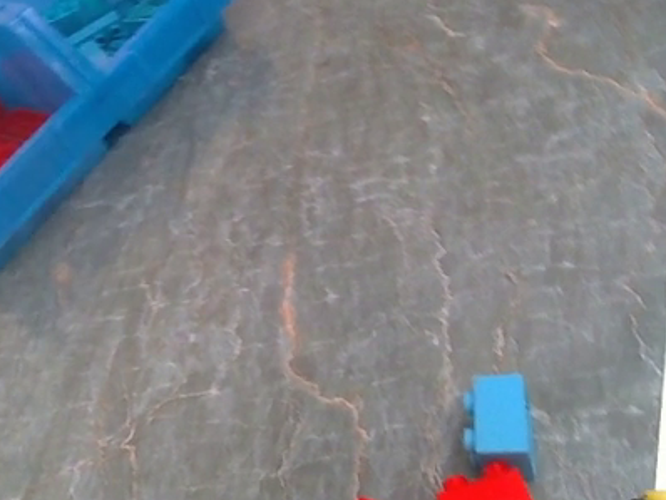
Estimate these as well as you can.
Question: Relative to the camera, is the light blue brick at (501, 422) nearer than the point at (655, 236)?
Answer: yes

